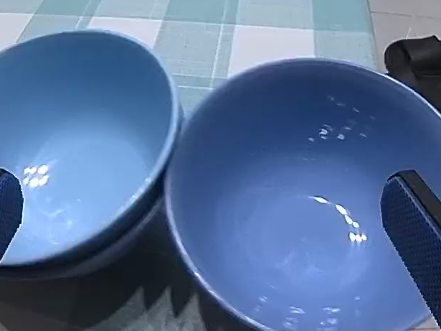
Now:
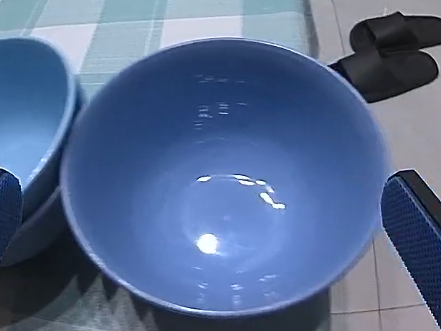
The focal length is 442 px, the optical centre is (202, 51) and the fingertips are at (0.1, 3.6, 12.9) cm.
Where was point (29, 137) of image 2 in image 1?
[94, 138]
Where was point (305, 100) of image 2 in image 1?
[398, 130]
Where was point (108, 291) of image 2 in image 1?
[176, 307]
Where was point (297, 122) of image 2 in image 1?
[382, 149]
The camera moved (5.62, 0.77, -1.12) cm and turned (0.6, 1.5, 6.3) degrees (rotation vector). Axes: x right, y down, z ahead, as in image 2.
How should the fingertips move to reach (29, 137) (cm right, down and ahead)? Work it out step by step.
In image 1: (94, 138)
Lens distortion: too large to triangulate
Depth by eye ≈ 32.2 cm
Right of the camera ≈ -13.6 cm
Down from the camera ≈ 6.7 cm
From the fingertips = (right, down, depth) - fingertips = (-13.6, 6.7, 32.2) - (0.1, 3.6, 12.9) = (-13.7, 3.1, 19.3) cm
Between the fingers? no
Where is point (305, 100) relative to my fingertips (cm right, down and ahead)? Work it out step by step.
In image 1: (398, 130)
Lens distortion: too large to triangulate
Depth by eye ≈ 27.0 cm
Right of the camera ≈ 6.4 cm
Down from the camera ≈ 3.1 cm
From the fingertips = (right, down, depth) - fingertips = (6.4, 3.1, 27.0) - (0.1, 3.6, 12.9) = (6.3, -0.5, 14.1) cm
Between the fingers? no
